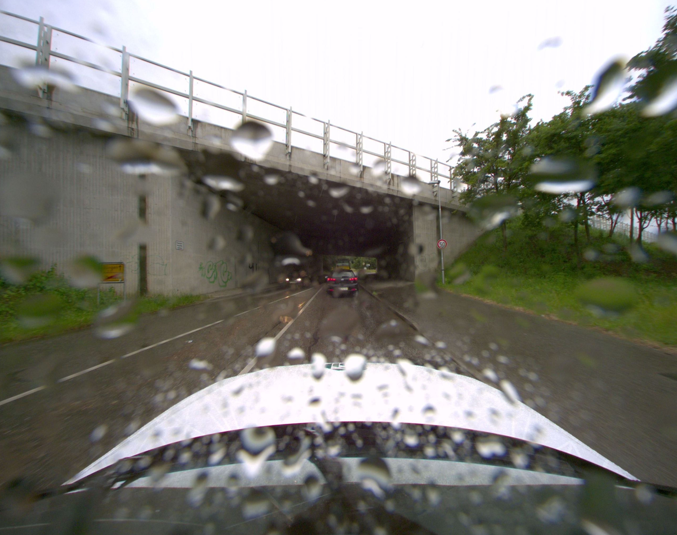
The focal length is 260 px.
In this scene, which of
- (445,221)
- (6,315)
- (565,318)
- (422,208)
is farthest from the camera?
(445,221)

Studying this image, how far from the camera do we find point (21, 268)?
8810 mm

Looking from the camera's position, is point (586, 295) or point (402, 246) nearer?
point (586, 295)

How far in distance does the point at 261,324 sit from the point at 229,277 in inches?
513

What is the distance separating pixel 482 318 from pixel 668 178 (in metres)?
10.1

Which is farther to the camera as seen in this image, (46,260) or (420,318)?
(46,260)

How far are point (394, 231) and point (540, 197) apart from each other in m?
17.8

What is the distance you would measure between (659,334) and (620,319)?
1023 millimetres

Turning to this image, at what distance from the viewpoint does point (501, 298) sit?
8774 millimetres

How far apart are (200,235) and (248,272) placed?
22.1 ft

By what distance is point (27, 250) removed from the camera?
10620 millimetres

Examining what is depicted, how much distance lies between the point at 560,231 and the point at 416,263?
12.0 metres

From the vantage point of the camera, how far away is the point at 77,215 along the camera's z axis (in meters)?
11.4

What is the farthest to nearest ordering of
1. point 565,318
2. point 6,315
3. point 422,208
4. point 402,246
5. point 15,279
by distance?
point 402,246 → point 422,208 → point 15,279 → point 6,315 → point 565,318

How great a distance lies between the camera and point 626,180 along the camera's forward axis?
9.82 metres

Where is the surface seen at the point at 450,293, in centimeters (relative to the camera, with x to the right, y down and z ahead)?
(524, 121, 1189)

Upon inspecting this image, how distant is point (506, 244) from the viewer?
20.8m

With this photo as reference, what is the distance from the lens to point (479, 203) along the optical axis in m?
17.9

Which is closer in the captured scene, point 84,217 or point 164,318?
point 164,318

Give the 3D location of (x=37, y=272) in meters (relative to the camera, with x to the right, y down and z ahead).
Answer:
(-10.43, 0.17, 9.02)

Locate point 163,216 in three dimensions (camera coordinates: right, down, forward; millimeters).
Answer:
(-8757, -2531, 12920)

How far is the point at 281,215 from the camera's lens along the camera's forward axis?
25674 millimetres

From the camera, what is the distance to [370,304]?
409 inches
